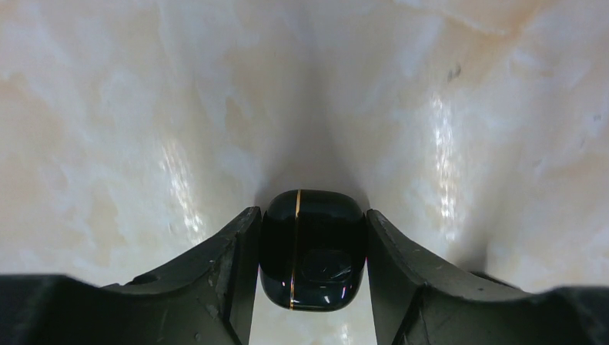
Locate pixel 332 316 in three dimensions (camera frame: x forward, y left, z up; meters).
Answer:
(0.169, -0.014, -0.074)

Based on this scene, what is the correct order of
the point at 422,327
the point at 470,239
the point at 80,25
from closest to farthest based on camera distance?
the point at 422,327, the point at 80,25, the point at 470,239

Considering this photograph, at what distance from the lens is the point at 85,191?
152 mm

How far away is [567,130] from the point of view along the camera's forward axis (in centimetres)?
13.8

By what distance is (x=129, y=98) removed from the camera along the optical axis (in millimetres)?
139

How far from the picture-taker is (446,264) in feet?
0.283

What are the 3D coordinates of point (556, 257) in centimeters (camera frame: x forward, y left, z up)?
(15.6, -12.2, -4.1)

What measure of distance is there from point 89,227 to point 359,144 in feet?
0.430

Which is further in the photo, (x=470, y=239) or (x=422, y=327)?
(x=470, y=239)

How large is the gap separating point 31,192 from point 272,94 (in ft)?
0.393

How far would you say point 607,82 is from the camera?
0.432 ft

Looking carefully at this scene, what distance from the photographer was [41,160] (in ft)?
0.485

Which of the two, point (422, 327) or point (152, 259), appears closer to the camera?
point (422, 327)

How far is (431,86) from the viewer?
0.440 ft

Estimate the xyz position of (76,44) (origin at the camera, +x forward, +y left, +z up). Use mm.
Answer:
(133, 90, 51)

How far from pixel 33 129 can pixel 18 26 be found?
4.1cm

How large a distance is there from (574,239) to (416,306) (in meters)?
0.132

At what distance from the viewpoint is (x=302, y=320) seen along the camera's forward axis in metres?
0.170

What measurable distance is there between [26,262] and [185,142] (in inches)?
4.12

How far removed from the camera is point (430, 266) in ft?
0.280

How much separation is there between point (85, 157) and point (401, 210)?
0.467 ft

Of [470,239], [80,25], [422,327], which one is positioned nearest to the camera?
[422,327]

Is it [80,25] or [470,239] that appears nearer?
[80,25]
